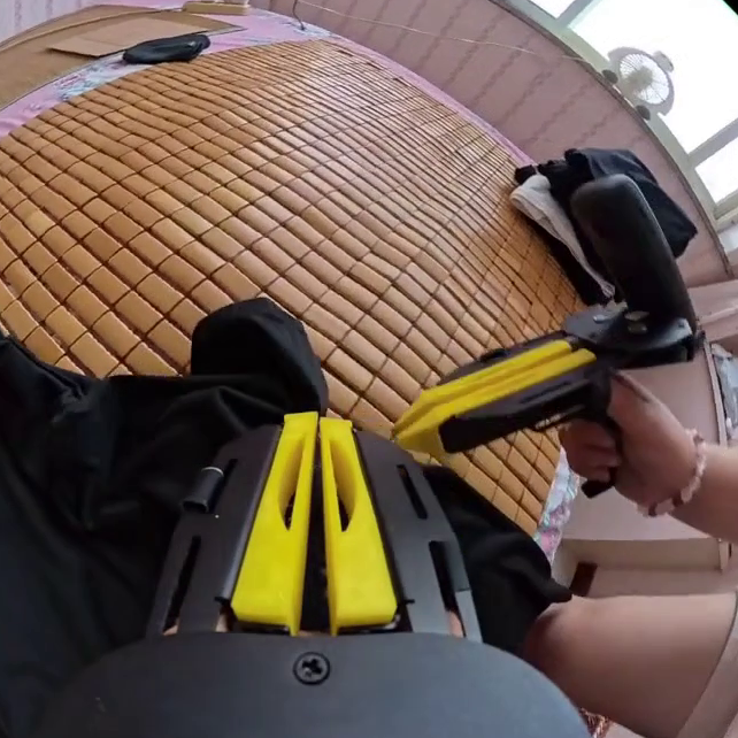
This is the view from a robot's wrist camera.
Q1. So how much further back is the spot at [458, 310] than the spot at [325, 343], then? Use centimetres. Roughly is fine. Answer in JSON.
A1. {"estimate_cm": 9}

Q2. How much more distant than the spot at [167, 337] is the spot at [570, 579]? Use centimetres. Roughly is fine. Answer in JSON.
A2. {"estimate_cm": 84}

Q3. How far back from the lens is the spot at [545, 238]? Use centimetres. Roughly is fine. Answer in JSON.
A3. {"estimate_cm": 55}

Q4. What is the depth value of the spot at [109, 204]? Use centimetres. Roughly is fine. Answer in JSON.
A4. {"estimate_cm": 23}

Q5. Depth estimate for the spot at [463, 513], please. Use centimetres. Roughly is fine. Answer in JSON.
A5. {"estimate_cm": 26}

